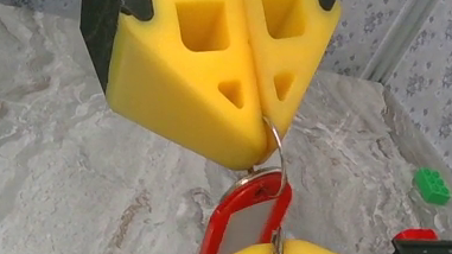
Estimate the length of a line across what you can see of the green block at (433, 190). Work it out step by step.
Actual span ≈ 5.5 cm
Opposite edges: (421, 169), (442, 205)
Span in pixels = √((442 - 421)² + (205 - 169)²) = 42 px
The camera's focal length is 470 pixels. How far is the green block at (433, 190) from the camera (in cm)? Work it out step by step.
Depth = focal length · actual span / span in pixels = 470 · 5.5 / 42 = 61.5 cm
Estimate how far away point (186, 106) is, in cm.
9.4
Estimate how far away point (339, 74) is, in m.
0.85
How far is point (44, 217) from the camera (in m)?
0.38
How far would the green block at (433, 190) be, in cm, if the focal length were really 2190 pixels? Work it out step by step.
Depth = focal length · actual span / span in pixels = 2190 · 5.5 / 42 = 286.8 cm
